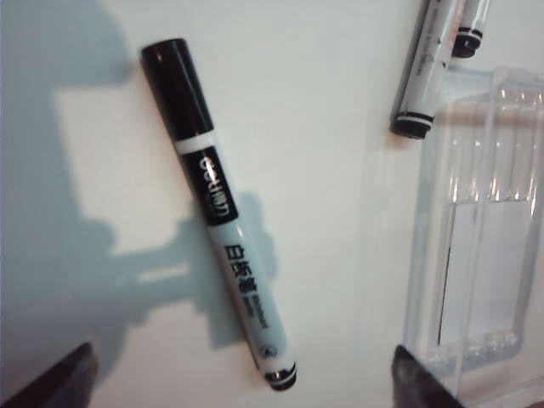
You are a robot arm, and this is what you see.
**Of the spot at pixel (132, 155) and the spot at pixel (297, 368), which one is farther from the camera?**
spot at pixel (297, 368)

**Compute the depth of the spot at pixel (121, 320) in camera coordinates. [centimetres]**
14.7

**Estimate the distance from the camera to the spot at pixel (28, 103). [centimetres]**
12.5

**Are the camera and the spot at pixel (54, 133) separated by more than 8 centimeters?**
yes

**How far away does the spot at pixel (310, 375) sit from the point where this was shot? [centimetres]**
18.9

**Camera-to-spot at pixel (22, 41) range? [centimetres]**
12.2

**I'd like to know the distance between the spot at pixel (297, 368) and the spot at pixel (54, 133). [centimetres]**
14.1

